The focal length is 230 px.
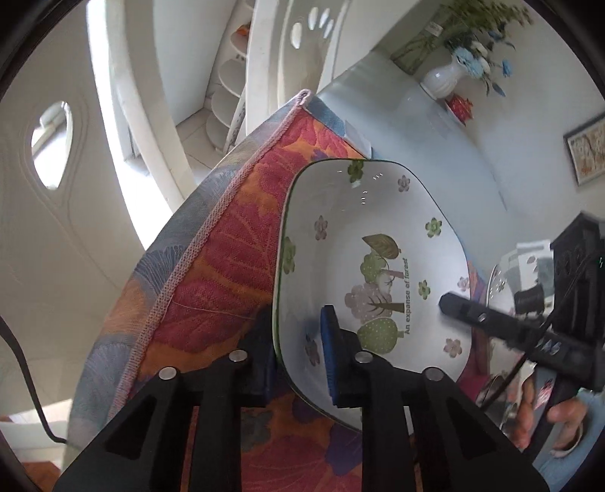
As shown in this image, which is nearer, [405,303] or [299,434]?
[299,434]

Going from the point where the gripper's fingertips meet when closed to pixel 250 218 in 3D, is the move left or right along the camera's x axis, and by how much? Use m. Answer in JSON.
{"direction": "left", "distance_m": 0.028}

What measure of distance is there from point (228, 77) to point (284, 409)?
3.294 feet

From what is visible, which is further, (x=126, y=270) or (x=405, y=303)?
(x=126, y=270)

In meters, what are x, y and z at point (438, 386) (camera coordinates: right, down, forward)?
(0.046, 0.045, 0.058)

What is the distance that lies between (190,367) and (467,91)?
36.51 inches

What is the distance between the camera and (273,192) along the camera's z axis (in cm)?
14.2

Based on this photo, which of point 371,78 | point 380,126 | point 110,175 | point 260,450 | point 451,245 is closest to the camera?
point 260,450

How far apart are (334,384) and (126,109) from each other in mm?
213

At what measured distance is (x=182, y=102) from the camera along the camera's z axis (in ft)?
2.469

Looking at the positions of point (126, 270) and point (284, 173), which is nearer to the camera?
point (284, 173)

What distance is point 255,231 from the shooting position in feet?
0.426

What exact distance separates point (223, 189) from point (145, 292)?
0.246 ft

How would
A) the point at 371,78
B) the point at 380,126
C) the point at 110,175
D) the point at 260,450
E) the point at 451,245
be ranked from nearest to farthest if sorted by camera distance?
the point at 260,450
the point at 110,175
the point at 451,245
the point at 380,126
the point at 371,78

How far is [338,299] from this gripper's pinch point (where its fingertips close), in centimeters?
2.6

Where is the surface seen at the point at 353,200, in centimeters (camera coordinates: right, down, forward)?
(3.7, -3.5, 15.5)

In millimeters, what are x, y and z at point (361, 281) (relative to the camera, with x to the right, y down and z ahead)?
(41, 19, 152)

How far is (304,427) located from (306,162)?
177 mm

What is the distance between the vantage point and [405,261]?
171 millimetres

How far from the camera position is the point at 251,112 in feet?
0.879

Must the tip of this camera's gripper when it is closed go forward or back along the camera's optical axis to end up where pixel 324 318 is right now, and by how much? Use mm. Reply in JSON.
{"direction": "back", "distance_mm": 25}

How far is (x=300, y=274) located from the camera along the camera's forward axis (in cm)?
12.3

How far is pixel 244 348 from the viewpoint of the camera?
0.273ft

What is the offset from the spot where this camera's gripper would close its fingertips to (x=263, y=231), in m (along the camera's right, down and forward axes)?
(-0.020, -0.047, 0.001)

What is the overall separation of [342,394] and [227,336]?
6.5cm

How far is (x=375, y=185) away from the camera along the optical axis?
159mm

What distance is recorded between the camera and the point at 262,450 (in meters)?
0.095
